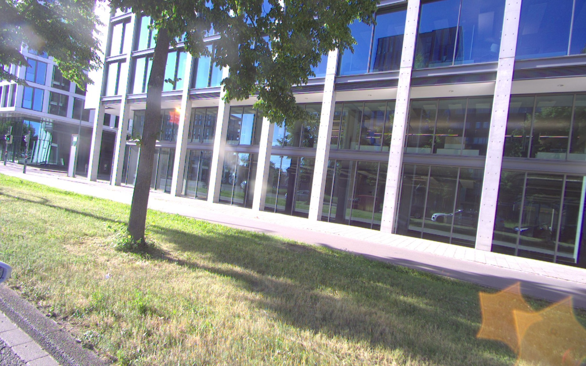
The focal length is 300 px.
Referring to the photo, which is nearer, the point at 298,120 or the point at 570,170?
the point at 298,120

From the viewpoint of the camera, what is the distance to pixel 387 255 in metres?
8.77

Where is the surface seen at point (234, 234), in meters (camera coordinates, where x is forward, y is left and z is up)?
(8.95, 1.77, -1.25)

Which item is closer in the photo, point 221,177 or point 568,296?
point 568,296

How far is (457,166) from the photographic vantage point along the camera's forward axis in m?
14.0

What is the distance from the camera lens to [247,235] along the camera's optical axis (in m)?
9.22

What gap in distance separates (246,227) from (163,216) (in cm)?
310

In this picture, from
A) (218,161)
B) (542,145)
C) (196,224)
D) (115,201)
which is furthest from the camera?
(542,145)

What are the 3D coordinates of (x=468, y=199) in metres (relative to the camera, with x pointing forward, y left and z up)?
(13.78, -7.96, -0.38)

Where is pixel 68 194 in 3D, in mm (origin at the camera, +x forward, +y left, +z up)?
(14689, 11007, -142)

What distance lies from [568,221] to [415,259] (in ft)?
26.8

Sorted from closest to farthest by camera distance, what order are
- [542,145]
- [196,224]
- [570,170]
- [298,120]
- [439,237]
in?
[298,120] < [196,224] < [570,170] < [439,237] < [542,145]

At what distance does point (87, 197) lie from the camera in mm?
14010

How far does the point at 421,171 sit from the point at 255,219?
1804 cm

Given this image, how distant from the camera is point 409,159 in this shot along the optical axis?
1496 centimetres

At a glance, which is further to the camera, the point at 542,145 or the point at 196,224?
the point at 542,145

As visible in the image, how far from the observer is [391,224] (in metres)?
13.5

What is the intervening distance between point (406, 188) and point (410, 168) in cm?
104

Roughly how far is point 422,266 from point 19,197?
1290 centimetres

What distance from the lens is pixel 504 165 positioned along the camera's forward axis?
42.6 ft

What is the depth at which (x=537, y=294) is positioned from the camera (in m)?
6.39

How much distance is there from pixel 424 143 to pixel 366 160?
36.1 ft

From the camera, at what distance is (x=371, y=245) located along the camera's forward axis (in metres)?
10.2
